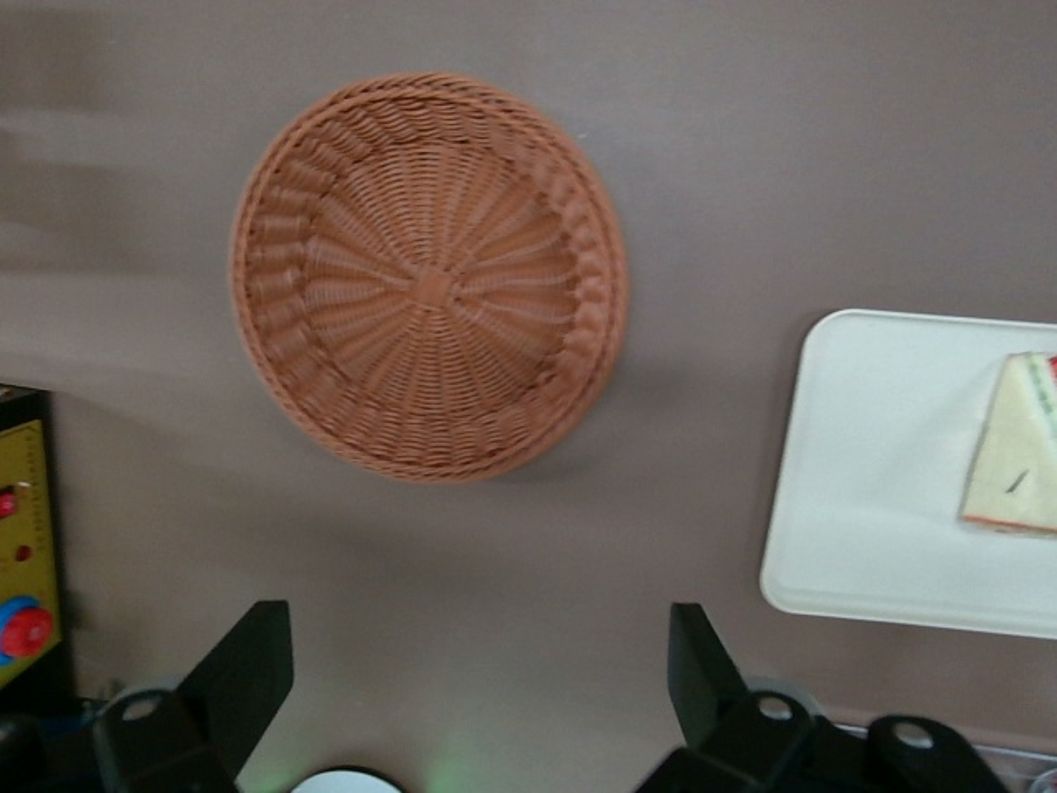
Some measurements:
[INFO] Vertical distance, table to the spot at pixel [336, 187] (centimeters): 1.7
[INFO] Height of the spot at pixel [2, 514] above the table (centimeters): 6.8
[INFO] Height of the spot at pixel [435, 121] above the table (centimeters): 3.3
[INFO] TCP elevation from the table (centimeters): 37.4
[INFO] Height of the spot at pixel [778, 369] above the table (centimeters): 0.0
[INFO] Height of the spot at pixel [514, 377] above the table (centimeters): 1.7
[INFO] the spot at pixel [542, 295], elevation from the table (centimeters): 1.7
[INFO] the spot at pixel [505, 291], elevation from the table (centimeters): 1.5
